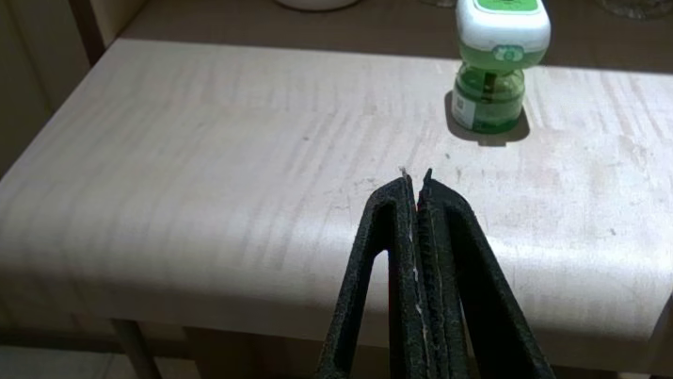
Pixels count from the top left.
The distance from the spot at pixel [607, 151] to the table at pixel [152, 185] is 27.7 centimetres.
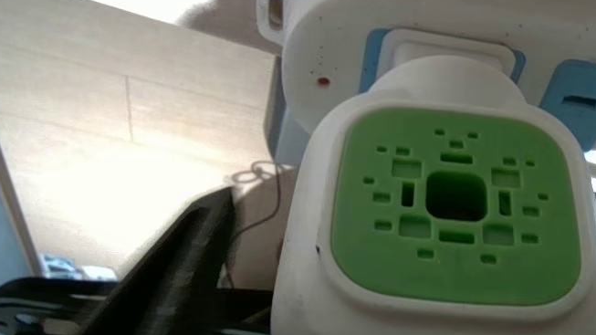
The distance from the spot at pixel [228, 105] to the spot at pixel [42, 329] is 84.1 centimetres.
